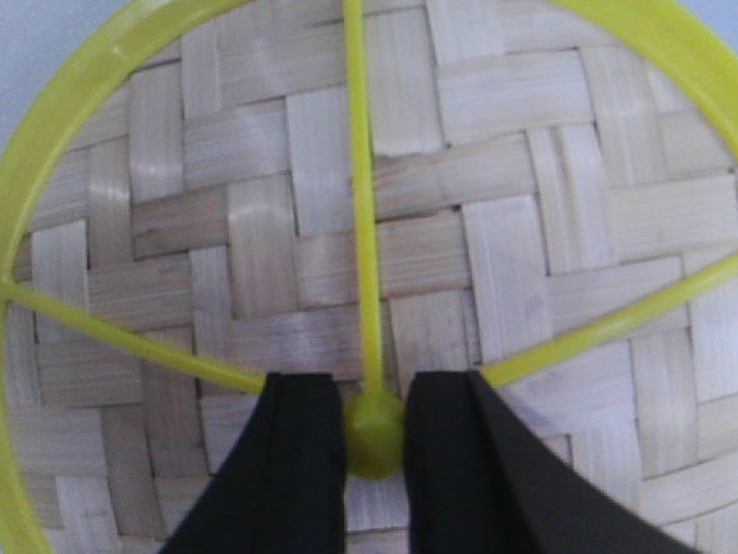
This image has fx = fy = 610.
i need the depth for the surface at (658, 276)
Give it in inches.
5.3

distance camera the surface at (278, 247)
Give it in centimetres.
13.5

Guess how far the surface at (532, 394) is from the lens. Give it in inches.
5.2

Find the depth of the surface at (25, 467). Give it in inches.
6.2

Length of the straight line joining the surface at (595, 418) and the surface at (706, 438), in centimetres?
2.8

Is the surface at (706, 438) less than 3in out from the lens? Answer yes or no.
no

